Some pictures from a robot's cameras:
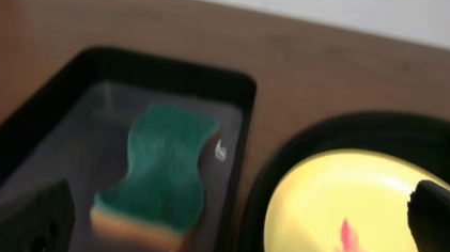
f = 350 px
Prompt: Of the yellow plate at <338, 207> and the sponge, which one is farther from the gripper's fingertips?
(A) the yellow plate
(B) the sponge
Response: (A)

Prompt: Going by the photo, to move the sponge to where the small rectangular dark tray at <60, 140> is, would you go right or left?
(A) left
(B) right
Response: (A)

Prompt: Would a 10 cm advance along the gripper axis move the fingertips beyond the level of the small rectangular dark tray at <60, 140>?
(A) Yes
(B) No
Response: (B)

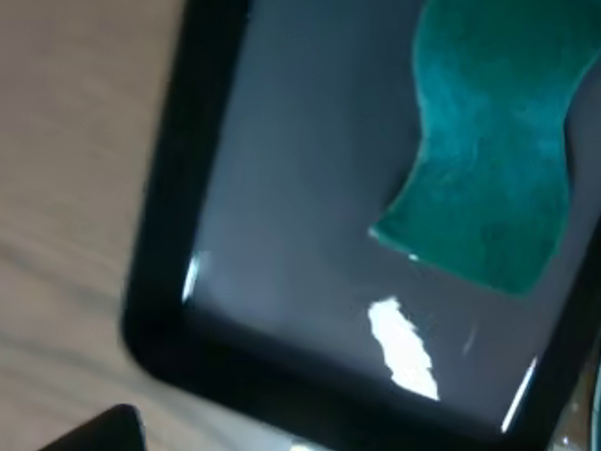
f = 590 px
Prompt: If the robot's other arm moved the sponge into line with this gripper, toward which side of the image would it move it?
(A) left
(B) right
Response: (A)

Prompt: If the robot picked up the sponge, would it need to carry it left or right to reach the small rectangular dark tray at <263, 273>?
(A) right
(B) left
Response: (B)

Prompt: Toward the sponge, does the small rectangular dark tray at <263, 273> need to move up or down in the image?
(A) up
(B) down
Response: (A)

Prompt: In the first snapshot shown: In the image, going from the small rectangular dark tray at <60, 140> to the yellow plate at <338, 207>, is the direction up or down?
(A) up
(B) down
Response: (B)

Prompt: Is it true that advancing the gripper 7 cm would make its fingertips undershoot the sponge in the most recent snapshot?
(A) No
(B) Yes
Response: (B)

